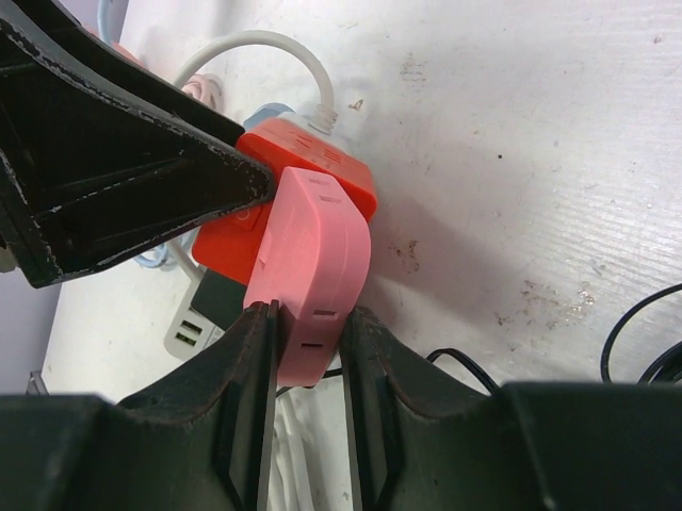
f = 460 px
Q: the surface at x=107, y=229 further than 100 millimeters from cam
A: Yes
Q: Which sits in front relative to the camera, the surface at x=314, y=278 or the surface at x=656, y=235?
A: The surface at x=314, y=278
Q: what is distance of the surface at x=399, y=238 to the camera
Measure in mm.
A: 235 millimeters
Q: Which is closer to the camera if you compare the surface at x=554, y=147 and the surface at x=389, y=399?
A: The surface at x=389, y=399
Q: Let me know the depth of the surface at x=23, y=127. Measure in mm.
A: 127 millimeters
